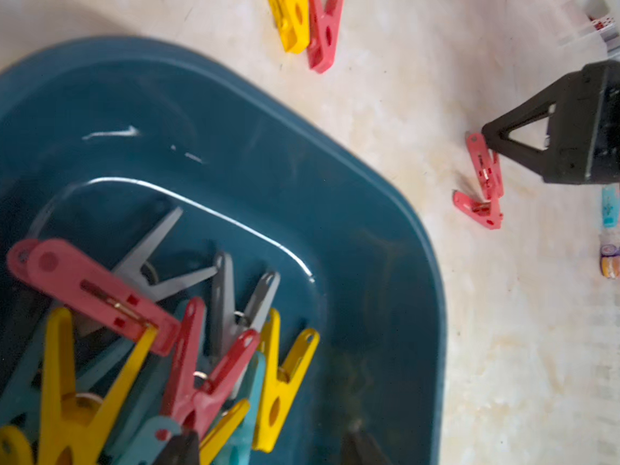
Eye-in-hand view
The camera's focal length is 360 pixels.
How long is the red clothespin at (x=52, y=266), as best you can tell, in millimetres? 56 millimetres.
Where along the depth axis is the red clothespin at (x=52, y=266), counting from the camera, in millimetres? 96 millimetres.
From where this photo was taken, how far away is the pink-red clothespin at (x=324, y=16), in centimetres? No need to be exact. 20 centimetres.
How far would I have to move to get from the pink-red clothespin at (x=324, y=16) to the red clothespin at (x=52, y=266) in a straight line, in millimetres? 188 millimetres.
